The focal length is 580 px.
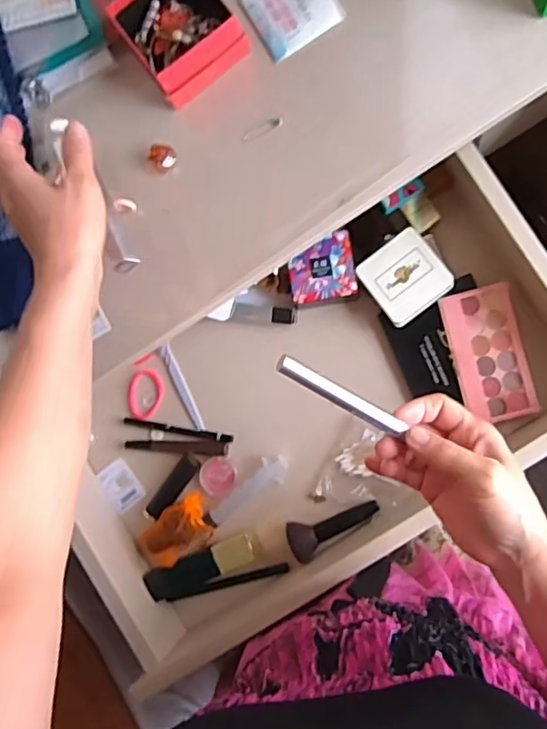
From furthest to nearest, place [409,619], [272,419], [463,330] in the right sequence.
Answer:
[272,419]
[463,330]
[409,619]

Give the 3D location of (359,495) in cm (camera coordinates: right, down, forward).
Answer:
(9.9, 14.5, 62.4)

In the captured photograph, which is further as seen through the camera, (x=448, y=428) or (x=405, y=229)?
(x=405, y=229)

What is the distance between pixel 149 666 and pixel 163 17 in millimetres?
614

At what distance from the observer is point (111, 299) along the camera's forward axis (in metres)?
0.570

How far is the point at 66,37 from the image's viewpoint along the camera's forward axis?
58.0 centimetres

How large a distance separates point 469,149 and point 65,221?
36.1 cm

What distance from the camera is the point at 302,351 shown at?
65.5cm

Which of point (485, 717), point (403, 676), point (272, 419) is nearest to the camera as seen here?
point (485, 717)

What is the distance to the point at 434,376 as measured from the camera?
612mm

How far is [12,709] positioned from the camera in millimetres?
278

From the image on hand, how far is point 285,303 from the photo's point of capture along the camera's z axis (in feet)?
2.124

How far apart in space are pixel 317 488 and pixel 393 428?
27.9 centimetres

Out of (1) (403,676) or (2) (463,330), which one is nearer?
(1) (403,676)

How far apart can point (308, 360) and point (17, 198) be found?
1.108 feet

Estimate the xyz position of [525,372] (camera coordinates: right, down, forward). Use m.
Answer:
(0.266, 0.010, 0.576)

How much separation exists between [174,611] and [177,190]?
0.456m

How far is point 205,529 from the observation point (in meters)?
0.653

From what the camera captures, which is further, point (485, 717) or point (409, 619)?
point (409, 619)

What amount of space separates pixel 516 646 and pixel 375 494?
0.233 m

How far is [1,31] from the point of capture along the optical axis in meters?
0.580

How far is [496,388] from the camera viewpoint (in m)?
0.588

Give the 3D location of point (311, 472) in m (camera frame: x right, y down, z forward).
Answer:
(0.048, 0.123, 0.643)
